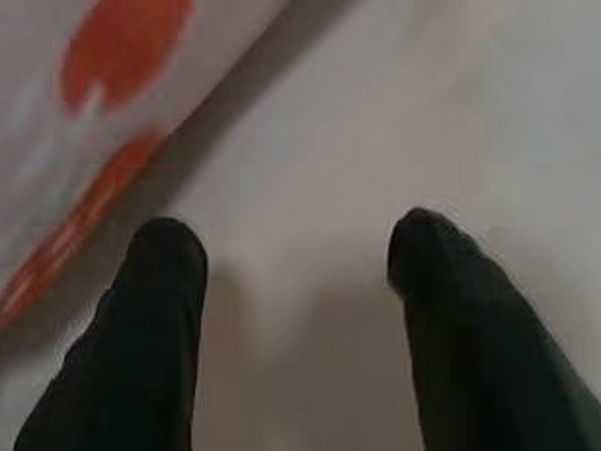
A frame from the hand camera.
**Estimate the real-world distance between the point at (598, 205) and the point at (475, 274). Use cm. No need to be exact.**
roughly 6 cm

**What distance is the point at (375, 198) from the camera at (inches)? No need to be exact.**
It's 6 in away.

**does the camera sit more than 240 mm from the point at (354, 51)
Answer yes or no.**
no

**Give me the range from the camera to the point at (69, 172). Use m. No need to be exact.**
Its depth is about 0.12 m.

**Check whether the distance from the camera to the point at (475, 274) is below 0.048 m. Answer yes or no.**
no

